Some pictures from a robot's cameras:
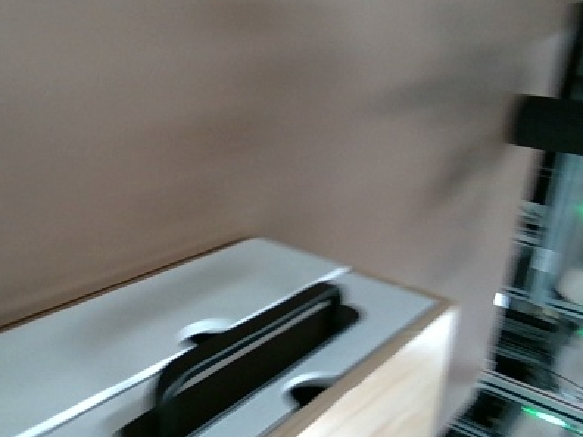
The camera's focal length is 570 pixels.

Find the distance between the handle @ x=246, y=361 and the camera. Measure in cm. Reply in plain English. Close to 31.4 centimetres.
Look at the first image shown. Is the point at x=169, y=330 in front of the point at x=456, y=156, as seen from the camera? yes
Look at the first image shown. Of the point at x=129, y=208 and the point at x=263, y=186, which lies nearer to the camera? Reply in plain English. The point at x=129, y=208 is nearer.
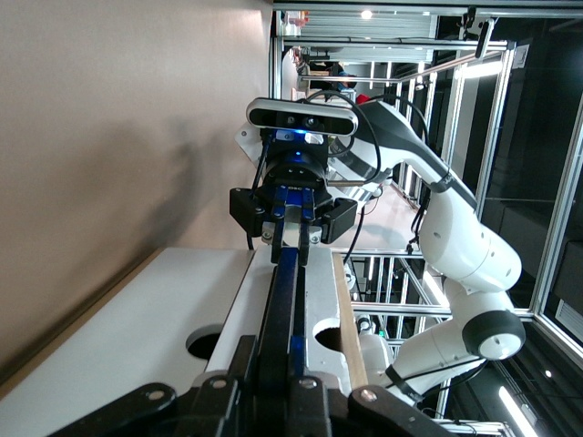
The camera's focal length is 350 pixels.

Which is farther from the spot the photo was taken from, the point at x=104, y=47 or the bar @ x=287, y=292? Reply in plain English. the point at x=104, y=47
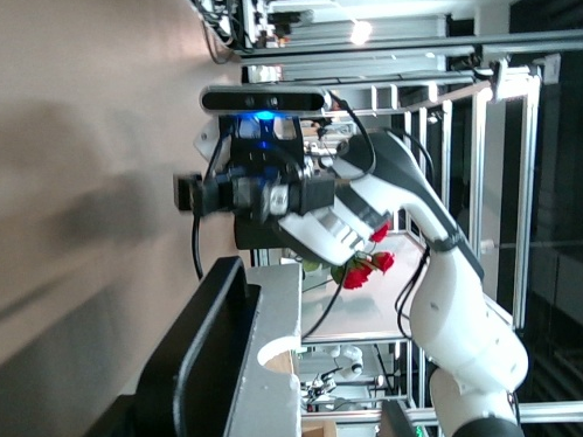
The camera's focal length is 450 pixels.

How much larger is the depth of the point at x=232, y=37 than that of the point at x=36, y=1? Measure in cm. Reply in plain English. Something like 96.2 centimetres.
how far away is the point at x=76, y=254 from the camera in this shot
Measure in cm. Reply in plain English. Looks like 36.8 centimetres.
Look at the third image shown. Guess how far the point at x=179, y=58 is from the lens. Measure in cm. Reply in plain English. Roughly 73.1 centimetres from the viewpoint.
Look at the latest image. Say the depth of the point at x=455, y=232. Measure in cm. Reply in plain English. Maybe 57.5 centimetres.
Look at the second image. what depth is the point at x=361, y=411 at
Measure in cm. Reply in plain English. Approximately 10.4 centimetres.
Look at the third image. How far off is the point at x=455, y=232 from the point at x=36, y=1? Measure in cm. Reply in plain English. ~49.5 centimetres
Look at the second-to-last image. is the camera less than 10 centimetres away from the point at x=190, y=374 no
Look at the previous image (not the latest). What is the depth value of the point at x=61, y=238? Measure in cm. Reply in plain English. Maybe 24.2 centimetres.
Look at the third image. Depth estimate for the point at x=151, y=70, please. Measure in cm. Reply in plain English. I'd say 58.7 centimetres.
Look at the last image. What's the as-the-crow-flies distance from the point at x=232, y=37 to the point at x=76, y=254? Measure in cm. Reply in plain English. That's roughly 107.3 centimetres.
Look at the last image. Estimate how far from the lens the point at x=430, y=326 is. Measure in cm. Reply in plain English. I'd estimate 58.8 centimetres.
